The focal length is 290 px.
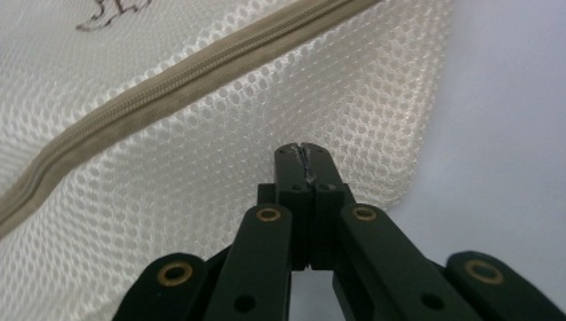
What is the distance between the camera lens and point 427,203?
139 millimetres

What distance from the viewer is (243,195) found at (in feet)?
0.435

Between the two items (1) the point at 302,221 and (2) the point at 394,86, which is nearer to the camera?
(1) the point at 302,221

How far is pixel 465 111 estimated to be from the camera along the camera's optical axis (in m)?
0.140

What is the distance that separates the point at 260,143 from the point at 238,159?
12mm

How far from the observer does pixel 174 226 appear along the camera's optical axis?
129mm

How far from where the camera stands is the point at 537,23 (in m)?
0.138

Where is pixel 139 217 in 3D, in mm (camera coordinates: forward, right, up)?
(126, -62, -24)

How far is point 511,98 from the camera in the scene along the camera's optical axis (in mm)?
134

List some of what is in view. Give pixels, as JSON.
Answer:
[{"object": "zipper", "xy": [166, 94]}]

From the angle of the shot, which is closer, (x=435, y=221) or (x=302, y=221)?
(x=302, y=221)

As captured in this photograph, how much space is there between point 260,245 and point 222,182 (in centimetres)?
6.8

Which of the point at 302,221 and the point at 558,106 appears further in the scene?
the point at 558,106

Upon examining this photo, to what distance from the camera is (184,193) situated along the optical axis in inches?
5.06

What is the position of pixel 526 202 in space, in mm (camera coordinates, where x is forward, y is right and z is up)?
(122, 104, -17)

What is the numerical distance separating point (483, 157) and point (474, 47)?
5.7 cm

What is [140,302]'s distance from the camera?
0.052 metres

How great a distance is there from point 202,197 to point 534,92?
15.8 centimetres
